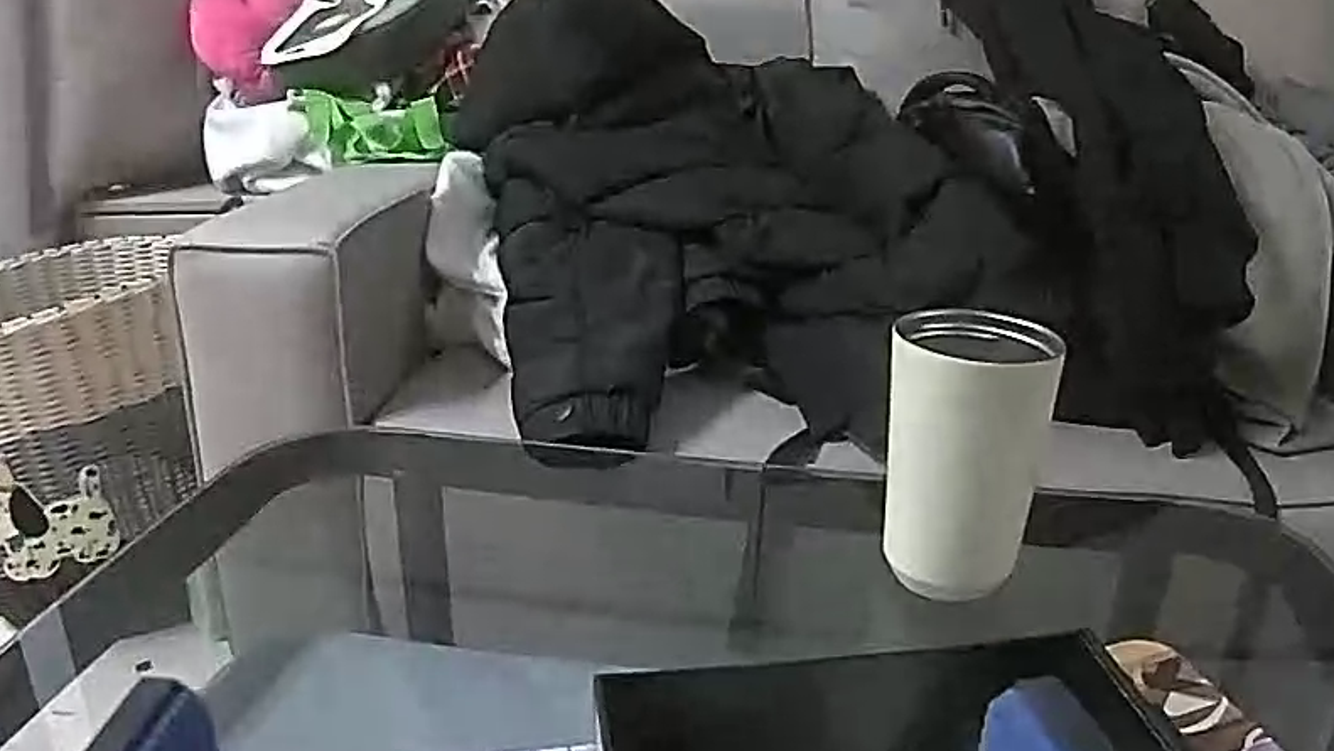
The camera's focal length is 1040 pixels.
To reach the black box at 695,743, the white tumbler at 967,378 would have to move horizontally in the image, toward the left.
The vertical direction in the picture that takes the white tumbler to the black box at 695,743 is down.
